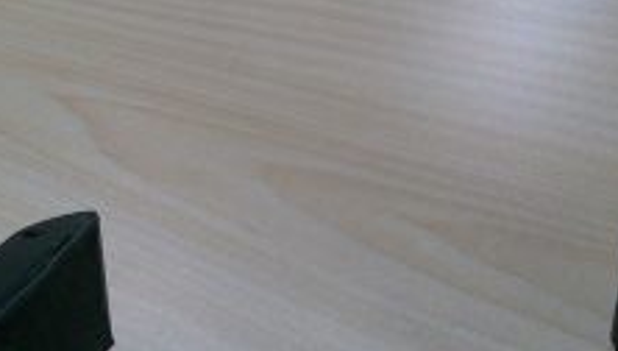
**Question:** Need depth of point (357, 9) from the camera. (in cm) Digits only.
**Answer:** 22.9

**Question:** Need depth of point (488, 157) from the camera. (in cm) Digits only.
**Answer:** 17.7

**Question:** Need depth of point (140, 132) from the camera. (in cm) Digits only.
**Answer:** 19.9

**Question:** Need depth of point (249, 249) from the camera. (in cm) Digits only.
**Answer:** 16.5

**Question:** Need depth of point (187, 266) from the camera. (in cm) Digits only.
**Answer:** 16.4

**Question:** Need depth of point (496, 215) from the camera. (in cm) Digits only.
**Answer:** 16.4

